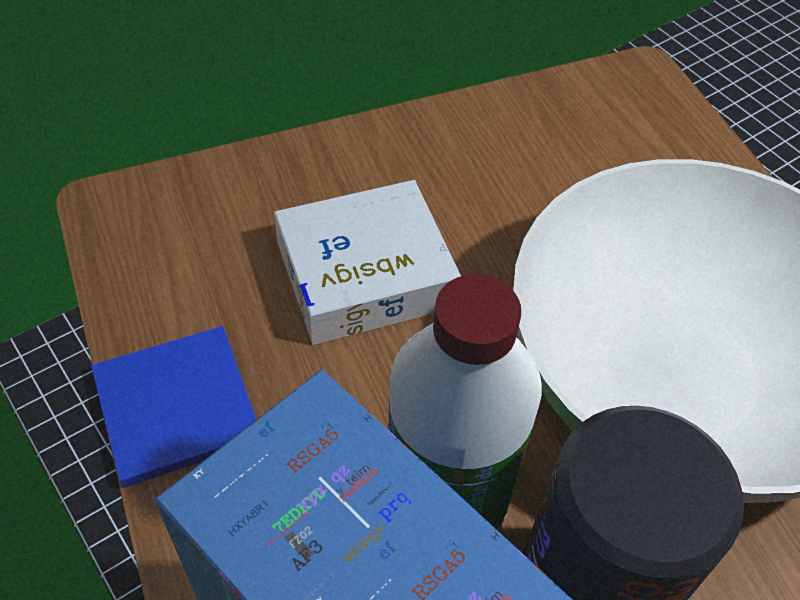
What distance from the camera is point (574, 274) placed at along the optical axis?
507mm

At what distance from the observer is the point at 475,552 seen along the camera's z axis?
25.8cm

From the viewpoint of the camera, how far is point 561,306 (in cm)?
49.8

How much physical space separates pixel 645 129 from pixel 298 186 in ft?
0.76

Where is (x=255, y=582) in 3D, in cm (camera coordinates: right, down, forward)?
(-3.9, 7.7, 25.1)

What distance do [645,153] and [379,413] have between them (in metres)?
0.26

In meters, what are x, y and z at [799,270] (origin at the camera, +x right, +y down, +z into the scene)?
(0.217, -0.016, 0.503)

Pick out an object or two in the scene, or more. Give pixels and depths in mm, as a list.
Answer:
- tile (172, 404): 466 mm
- can (636, 508): 318 mm

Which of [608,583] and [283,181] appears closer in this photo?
[608,583]

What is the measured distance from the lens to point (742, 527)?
44.5 cm

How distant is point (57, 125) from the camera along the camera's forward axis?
1.85 metres

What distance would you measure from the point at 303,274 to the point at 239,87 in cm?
153.3

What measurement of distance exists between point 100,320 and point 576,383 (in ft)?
0.85

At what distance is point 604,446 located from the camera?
0.33m

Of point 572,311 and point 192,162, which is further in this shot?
point 192,162

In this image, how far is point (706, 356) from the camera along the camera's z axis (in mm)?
499

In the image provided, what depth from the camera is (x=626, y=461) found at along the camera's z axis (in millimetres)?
328

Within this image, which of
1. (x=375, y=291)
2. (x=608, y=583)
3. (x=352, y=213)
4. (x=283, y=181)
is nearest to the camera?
(x=608, y=583)
